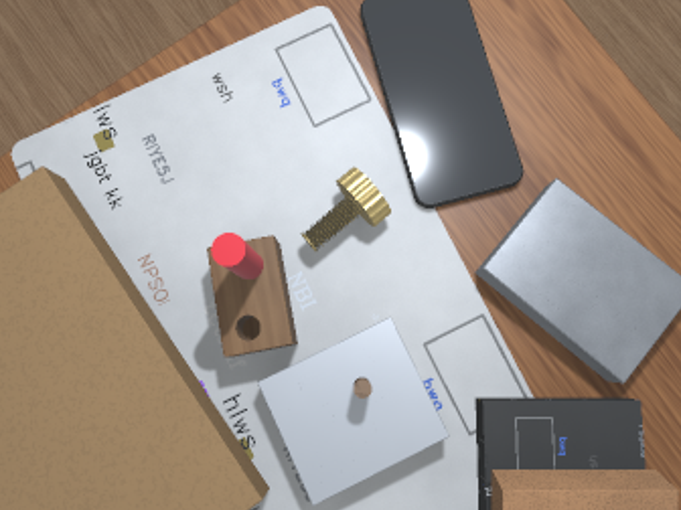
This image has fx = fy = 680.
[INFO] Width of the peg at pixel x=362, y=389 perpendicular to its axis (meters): 0.010 m
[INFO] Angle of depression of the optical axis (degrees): 82°
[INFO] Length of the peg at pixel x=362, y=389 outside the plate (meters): 0.029 m
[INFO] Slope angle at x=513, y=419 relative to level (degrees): 0°
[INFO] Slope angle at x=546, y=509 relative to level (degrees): 13°
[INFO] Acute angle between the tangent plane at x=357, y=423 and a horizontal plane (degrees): 0°
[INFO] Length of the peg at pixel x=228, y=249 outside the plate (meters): 0.067 m
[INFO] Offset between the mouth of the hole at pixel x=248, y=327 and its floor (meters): 0.026 m
